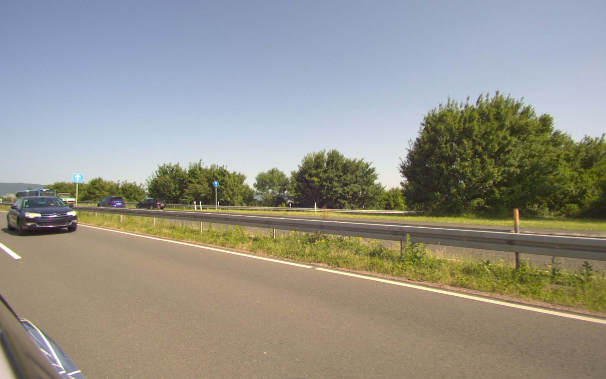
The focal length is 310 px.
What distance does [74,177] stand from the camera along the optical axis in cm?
2396

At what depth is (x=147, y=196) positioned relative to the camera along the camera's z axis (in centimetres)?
5298

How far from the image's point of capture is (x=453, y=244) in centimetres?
579

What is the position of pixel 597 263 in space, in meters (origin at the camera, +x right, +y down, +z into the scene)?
(4.76, 1.16, 5.02)

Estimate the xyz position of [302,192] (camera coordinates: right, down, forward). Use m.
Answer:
(0.63, 0.54, 46.33)

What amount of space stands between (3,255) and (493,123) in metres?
29.3

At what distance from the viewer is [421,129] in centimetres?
2800

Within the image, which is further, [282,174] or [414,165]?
[282,174]

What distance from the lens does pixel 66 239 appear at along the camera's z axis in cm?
1077

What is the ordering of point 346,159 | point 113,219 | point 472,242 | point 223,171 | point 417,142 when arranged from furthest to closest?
point 223,171
point 346,159
point 417,142
point 113,219
point 472,242

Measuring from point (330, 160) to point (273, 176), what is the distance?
29.6ft

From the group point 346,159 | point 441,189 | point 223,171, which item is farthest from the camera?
point 223,171

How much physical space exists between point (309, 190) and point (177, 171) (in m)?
21.9

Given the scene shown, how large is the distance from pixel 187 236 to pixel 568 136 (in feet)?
108

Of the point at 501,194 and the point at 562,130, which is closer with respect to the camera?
the point at 501,194

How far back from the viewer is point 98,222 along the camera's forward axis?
56.2 feet

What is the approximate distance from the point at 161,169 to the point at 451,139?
4516 centimetres

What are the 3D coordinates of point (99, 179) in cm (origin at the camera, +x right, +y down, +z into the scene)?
(-4421, -185, 6993)

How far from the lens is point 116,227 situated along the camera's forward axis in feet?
50.0

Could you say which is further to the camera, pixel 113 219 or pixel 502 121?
pixel 502 121

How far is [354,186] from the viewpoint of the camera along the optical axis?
45.0m

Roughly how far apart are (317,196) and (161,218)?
3379cm

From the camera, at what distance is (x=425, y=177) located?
2762 cm
